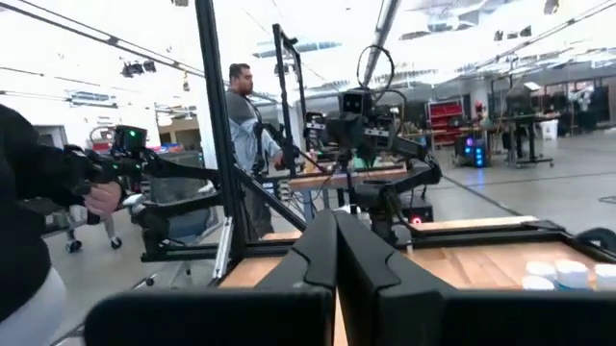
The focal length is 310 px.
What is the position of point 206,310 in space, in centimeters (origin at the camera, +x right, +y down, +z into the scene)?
(-1.1, 1.5, 3.4)

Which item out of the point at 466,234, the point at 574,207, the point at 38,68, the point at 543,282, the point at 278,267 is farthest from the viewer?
the point at 38,68

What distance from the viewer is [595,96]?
473.5cm

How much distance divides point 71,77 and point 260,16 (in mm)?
2740

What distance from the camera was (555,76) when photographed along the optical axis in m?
4.76

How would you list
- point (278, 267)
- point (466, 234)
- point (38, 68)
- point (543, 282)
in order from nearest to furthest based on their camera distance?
point (278, 267)
point (543, 282)
point (466, 234)
point (38, 68)

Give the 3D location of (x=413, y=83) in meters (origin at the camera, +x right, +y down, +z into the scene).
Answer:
(1.675, -1.385, 4.884)

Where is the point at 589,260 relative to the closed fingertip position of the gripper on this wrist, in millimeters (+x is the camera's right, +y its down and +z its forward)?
(498, 143, 447)

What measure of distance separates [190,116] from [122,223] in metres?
1.88

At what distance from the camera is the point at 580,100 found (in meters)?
4.77

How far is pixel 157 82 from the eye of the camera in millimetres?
4818

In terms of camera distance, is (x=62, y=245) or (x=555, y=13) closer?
(x=62, y=245)

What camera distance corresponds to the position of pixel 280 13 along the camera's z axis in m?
4.43

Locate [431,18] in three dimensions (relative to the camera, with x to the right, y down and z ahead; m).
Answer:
(1.855, -2.264, 4.598)

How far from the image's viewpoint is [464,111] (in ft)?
16.20

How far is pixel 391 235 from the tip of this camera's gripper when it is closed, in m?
0.65

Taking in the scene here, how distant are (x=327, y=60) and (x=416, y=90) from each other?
4.841 feet

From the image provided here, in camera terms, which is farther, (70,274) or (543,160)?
(543,160)

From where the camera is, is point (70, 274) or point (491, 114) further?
point (491, 114)

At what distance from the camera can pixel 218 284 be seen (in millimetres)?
662

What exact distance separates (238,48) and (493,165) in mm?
4464

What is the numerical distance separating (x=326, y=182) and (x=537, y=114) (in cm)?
453.2

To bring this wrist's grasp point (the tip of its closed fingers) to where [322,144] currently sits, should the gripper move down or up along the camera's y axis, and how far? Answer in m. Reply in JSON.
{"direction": "up", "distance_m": 0.073}

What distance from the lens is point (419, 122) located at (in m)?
4.99

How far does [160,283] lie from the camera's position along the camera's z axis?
106.01 inches

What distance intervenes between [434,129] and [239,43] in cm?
327.7

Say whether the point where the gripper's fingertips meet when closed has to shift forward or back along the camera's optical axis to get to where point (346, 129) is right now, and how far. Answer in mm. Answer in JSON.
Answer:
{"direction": "forward", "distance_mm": 453}
